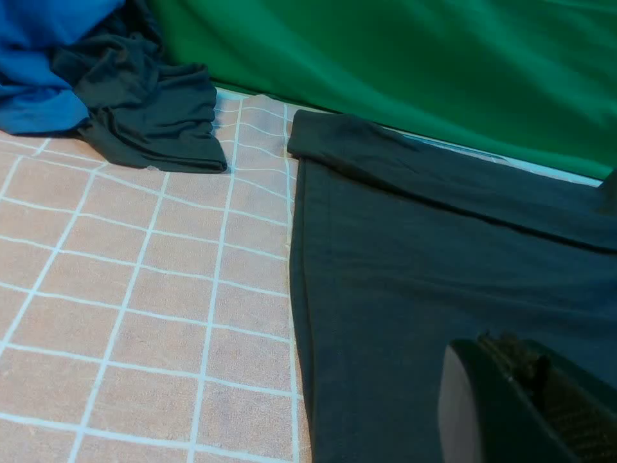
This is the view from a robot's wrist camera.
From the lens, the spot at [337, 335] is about 349 mm away.
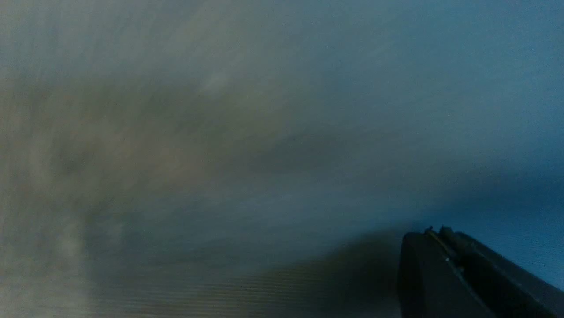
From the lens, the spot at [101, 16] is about 109 mm away.
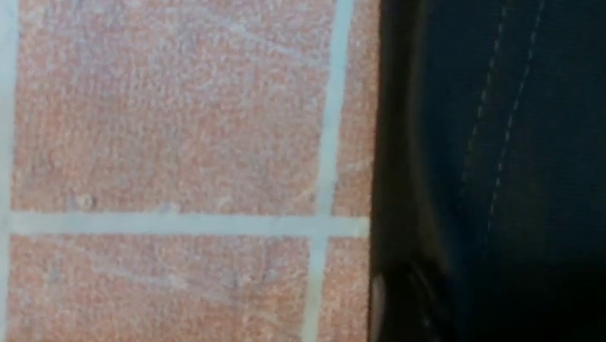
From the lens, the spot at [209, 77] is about 114 mm away.
